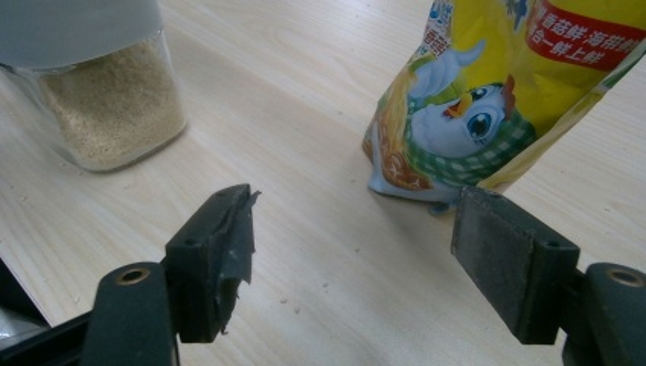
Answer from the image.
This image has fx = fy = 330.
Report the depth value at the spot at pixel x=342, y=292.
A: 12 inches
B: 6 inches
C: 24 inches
B: 6 inches
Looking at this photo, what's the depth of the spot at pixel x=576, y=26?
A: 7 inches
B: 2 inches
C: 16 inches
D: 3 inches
D: 3 inches
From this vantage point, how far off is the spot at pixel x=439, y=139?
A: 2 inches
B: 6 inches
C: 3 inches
B: 6 inches
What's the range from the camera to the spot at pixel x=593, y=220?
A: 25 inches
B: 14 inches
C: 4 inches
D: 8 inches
D: 8 inches
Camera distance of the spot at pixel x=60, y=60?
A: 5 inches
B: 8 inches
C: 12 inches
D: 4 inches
A: 5 inches
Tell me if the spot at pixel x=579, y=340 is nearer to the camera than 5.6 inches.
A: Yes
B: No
A: Yes
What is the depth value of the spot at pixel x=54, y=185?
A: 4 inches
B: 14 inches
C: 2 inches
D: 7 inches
D: 7 inches
